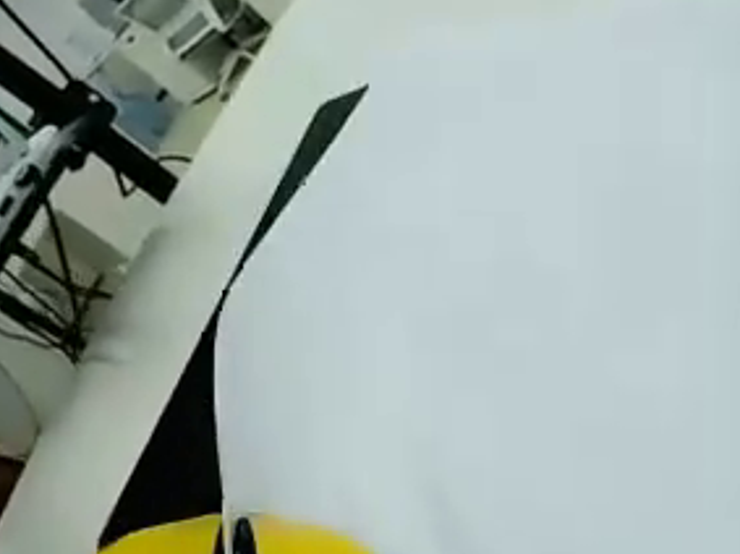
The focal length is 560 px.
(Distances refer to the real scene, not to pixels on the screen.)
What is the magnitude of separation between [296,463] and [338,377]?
3.6 centimetres

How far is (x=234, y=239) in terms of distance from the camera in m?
0.347

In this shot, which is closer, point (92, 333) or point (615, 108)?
point (615, 108)

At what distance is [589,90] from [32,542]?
1.326 feet

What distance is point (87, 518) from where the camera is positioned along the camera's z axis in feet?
0.863

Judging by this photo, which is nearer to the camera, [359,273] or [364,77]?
[359,273]

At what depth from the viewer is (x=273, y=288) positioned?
10.72 inches

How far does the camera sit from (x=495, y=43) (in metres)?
0.278

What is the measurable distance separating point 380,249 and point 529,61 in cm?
11.9

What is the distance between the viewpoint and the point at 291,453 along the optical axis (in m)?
0.198

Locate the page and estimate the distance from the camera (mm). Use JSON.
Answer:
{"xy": [542, 320], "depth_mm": 168}

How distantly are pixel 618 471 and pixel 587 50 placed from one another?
0.591 feet

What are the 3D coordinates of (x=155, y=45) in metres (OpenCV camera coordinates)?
(-1.224, -1.418, 2.946)

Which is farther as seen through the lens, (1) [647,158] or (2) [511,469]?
(1) [647,158]

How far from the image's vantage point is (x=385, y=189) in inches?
10.41

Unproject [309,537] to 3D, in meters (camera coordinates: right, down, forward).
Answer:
(-0.010, 0.051, 0.100)

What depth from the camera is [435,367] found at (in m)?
0.184

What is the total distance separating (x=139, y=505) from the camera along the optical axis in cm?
24.2
